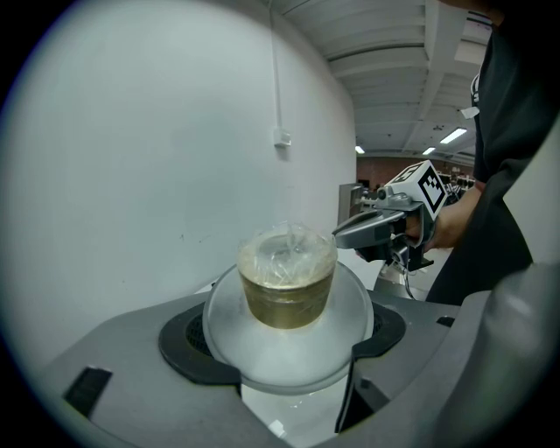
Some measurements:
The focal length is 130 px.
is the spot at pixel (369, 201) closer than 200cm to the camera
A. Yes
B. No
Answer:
B
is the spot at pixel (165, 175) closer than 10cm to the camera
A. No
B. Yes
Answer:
A
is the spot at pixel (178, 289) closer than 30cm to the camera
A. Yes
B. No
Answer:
B
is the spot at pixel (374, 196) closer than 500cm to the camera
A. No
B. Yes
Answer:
B
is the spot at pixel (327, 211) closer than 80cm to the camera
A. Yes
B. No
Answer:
B
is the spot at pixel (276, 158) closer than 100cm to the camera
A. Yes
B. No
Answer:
A
